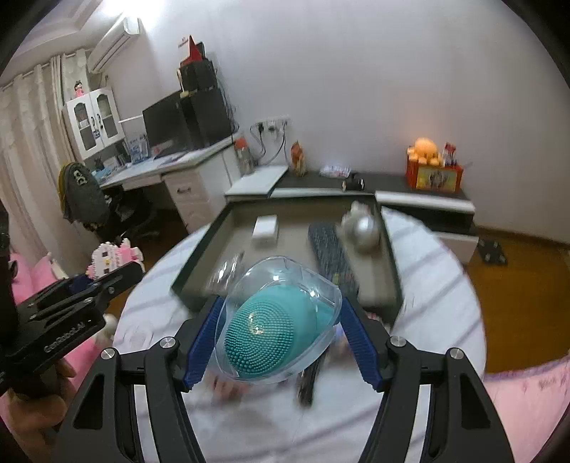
If the arm must approach the silver ball ornament from the side without crossing over the white adapter in the image, should it come from the left or right?
(A) left
(B) right
=> (B)
Is the part of the striped white cover located at (438, 285) lost if only the right half of the frame is kept?
(A) no
(B) yes
=> (A)
To get the silver ball ornament sliding toward the white adapter, which side of it do I hit, left or right, camera view?
(A) left
(B) right
=> (B)
